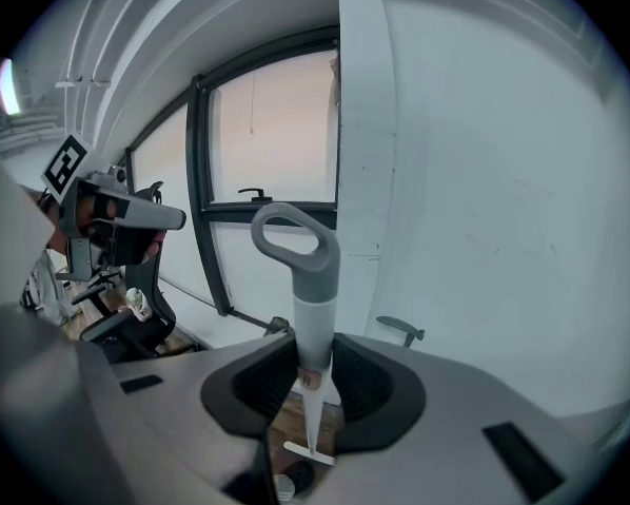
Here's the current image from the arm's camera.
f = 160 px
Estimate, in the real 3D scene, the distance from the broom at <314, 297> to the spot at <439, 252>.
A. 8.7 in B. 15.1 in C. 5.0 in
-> B. 15.1 in
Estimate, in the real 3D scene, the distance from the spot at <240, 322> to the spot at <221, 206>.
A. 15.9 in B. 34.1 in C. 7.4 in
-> B. 34.1 in
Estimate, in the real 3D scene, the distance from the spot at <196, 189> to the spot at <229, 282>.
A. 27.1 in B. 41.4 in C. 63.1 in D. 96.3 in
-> A. 27.1 in
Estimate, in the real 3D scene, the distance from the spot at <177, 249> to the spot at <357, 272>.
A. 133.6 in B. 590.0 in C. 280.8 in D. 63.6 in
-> D. 63.6 in
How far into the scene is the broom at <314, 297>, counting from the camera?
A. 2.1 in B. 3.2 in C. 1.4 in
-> B. 3.2 in
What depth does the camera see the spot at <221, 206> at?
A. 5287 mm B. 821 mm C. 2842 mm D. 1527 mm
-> B. 821 mm
